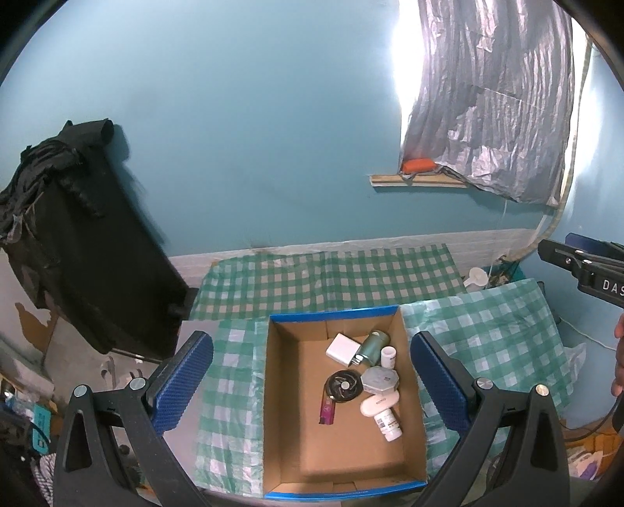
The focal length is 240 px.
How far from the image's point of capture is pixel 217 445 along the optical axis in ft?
1.09

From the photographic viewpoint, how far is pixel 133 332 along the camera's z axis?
31.16 inches

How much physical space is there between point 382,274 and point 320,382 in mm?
653

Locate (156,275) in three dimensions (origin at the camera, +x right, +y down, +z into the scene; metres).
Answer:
(-0.753, 0.065, 1.003)

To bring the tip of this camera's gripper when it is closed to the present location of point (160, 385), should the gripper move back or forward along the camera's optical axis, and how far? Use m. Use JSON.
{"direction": "back", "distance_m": 0.066}

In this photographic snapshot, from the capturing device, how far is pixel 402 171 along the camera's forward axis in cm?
76.4

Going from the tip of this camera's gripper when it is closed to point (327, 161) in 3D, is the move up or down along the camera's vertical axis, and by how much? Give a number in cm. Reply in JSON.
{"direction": "up", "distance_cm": 37.9}

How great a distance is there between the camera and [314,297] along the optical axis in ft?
3.07

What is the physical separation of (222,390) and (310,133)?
74.7 cm

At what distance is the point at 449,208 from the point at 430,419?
85.7 cm

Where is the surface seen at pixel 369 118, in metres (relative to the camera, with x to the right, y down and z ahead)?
(0.189, -0.456, 0.645)

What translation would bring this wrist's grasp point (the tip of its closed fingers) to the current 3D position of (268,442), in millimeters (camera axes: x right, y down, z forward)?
(-61, 232, 148)

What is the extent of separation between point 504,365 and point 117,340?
142.6 centimetres

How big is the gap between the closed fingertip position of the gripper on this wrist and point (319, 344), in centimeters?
36.1

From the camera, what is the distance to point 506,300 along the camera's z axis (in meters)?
0.46

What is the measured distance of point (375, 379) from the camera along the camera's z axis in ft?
1.22

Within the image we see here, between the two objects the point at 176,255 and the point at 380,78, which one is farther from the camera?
the point at 176,255

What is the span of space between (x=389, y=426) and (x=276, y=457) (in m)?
0.20

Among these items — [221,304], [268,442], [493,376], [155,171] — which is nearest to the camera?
[268,442]

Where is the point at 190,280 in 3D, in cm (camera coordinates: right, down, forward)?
(-68.2, 10.4, 124.7)

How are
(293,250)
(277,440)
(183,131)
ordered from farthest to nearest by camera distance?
(293,250) > (183,131) > (277,440)

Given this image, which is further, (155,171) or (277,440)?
(155,171)

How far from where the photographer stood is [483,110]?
58.8 centimetres

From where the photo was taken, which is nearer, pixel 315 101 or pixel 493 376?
pixel 493 376

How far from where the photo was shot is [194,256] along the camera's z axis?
1.11 metres

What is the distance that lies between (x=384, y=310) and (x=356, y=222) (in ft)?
2.08

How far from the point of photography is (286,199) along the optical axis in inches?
34.71
